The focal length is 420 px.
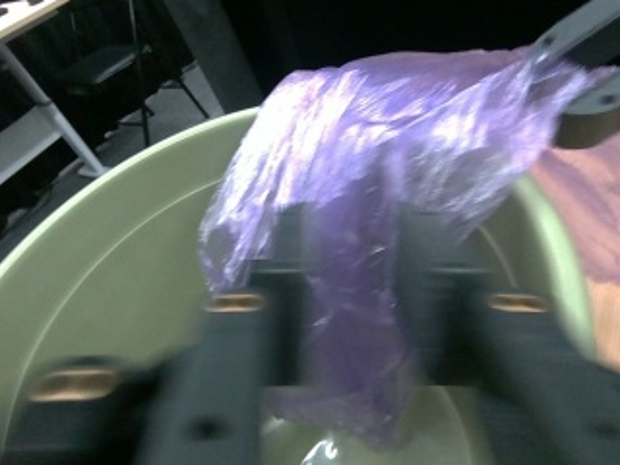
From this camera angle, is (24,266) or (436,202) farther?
(24,266)

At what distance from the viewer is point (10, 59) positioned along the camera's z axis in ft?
5.218

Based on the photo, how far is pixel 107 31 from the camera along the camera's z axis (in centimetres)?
200.9

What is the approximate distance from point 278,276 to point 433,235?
37 millimetres

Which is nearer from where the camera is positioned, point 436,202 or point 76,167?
point 436,202

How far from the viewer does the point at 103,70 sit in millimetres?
1680

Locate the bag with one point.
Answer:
(343, 281)

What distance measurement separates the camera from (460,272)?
8.1 centimetres

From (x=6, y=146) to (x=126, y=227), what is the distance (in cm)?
189.1

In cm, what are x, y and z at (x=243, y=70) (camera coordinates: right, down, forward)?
(-22.4, -54.4, 141.6)

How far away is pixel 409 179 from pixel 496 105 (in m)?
0.037

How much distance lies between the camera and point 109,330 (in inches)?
8.37

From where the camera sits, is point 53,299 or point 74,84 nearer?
point 53,299

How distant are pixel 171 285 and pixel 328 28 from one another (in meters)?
1.064

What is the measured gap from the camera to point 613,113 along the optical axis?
0.409 feet

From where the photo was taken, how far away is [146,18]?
6.008ft

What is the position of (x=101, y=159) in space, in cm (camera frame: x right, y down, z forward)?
(-100.1, -35.0, 203.4)

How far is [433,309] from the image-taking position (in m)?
0.078
